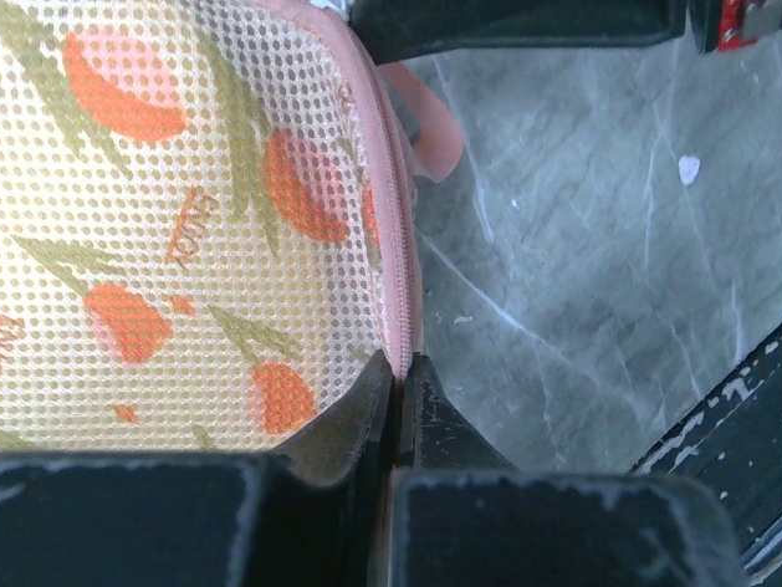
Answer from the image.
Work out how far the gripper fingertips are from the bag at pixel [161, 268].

The straight-line distance between the gripper tips and the bag at pixel [161, 268] is 0.069 metres.

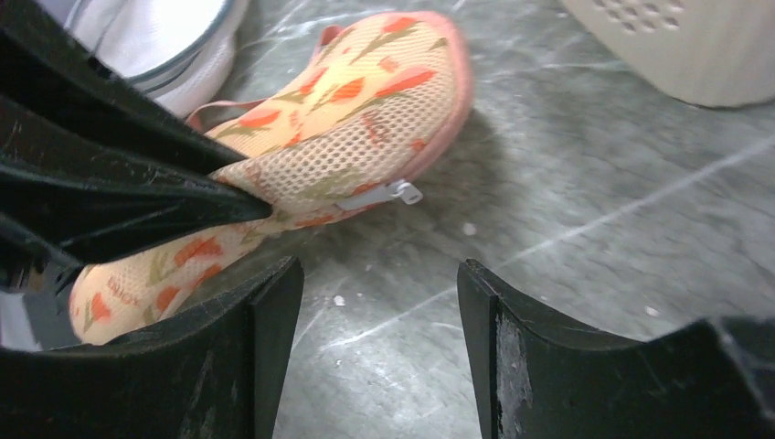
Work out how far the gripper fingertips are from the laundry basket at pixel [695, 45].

The straight-line distance between the gripper tips and the laundry basket at pixel [695, 45] is 0.153 metres.

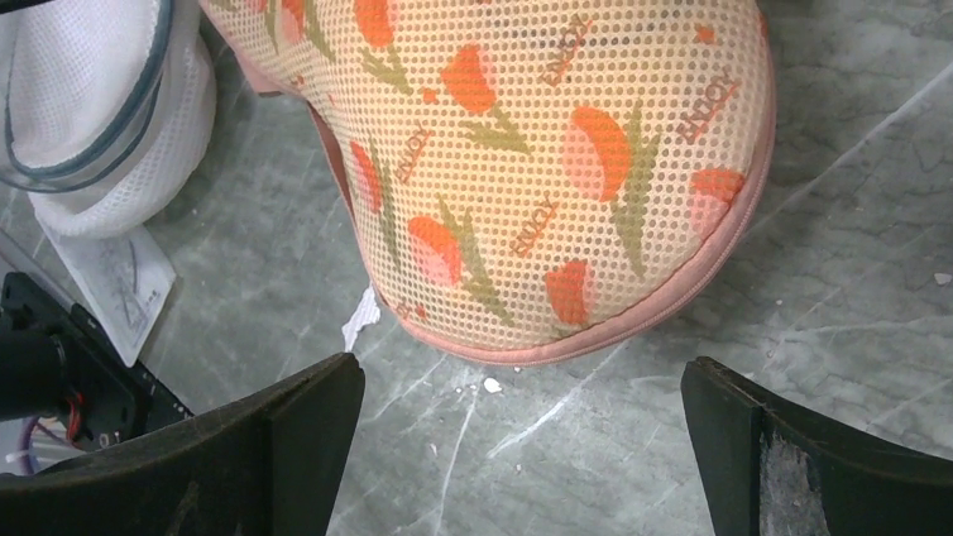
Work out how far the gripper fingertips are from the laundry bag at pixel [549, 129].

The straight-line distance between the gripper tips and the laundry bag at pixel [549, 129] is 0.079 metres.

